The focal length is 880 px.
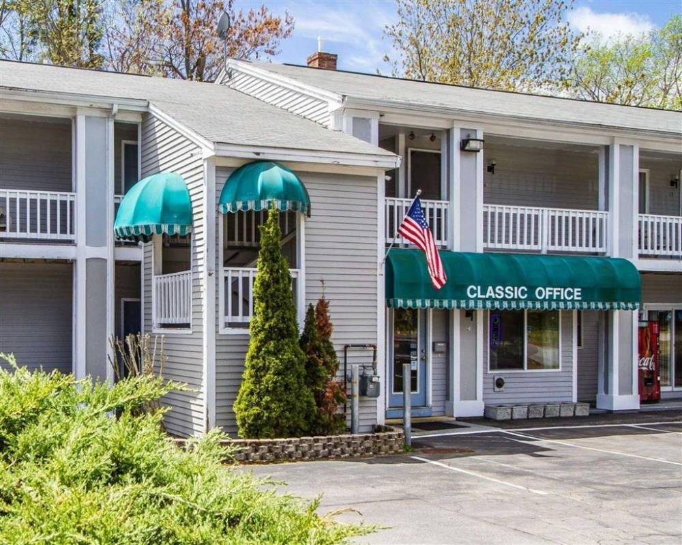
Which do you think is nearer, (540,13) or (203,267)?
(203,267)

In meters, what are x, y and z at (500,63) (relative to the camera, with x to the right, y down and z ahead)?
(6.02, -7.91, 33.44)

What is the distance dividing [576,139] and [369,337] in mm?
7412

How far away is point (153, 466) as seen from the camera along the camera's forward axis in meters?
5.78

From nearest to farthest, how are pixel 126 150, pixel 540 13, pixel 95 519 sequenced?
pixel 95 519 < pixel 126 150 < pixel 540 13

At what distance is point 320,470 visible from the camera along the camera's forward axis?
11.9 m

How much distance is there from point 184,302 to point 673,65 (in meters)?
34.4

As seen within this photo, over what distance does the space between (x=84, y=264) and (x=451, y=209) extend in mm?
7047

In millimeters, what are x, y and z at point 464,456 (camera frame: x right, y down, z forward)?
(1864, 2773, 13320)

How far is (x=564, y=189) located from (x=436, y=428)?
777cm

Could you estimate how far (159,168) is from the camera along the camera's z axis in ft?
51.4

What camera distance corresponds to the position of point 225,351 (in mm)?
13250

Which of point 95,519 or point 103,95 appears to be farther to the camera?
point 103,95

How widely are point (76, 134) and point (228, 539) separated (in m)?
12.7

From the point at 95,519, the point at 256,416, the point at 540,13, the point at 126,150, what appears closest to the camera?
the point at 95,519

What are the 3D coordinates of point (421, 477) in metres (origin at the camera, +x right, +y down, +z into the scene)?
(1.06, 2.70, 11.66)

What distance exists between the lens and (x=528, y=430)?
643 inches

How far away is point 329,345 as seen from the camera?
530 inches

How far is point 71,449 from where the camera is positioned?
18.0 ft

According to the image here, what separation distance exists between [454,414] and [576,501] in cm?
697

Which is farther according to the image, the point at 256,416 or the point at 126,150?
the point at 126,150

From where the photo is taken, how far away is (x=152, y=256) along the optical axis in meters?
15.9

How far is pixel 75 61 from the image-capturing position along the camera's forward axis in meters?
31.4
